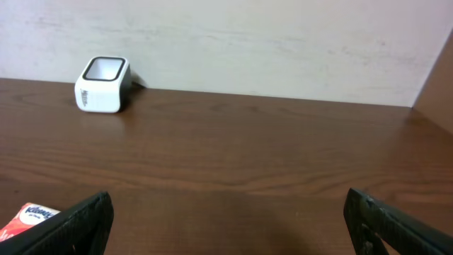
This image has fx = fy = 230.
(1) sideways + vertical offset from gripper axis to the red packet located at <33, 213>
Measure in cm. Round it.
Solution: Left: 20 centimeters, then down: 11 centimeters.
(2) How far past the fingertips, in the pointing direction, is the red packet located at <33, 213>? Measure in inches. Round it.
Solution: About 4 inches.
